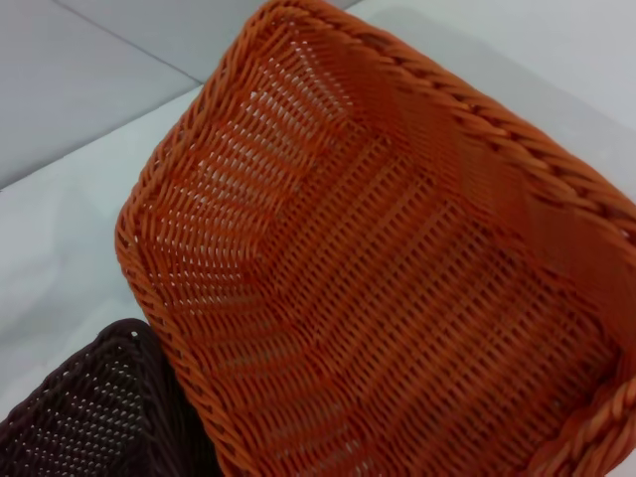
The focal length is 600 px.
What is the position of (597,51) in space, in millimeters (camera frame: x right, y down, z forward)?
(180, -125, 402)

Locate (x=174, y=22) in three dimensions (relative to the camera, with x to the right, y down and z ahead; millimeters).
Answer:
(-124, -180, 500)

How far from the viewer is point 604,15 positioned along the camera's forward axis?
0.406 meters

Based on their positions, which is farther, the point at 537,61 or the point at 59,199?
the point at 59,199

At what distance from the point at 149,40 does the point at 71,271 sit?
22.0cm

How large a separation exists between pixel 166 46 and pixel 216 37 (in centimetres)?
4.4

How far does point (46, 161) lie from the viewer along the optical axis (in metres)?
0.663

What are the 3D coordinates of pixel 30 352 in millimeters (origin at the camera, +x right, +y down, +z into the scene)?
(-257, 98, 530)

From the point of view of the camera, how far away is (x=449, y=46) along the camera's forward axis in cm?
45.6

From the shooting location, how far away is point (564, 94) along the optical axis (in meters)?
0.403

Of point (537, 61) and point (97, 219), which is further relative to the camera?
point (97, 219)

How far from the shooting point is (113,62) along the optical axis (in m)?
0.534

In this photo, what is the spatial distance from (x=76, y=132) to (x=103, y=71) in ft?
0.371

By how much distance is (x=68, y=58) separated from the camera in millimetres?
531

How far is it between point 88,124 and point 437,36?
1.198ft

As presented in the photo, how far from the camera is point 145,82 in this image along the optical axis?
1.847 feet

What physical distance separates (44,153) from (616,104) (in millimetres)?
554

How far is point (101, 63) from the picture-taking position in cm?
53.4

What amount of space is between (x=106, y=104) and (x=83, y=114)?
3.5cm

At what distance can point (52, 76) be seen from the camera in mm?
548

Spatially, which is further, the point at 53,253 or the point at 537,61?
the point at 53,253
